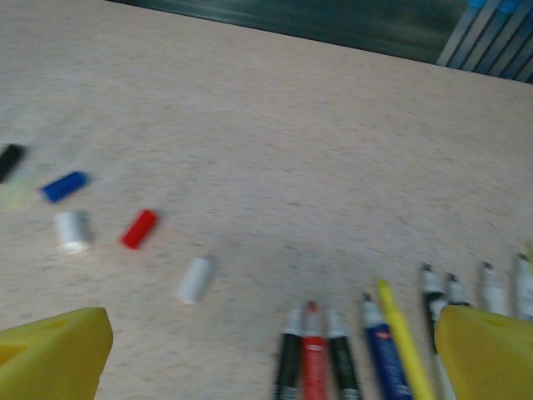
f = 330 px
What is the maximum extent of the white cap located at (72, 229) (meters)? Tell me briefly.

I'd say 0.034 m.

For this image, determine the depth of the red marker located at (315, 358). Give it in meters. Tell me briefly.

It's 0.212 m away.

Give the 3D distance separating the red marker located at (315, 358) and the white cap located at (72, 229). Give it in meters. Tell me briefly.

I get 0.204 m.

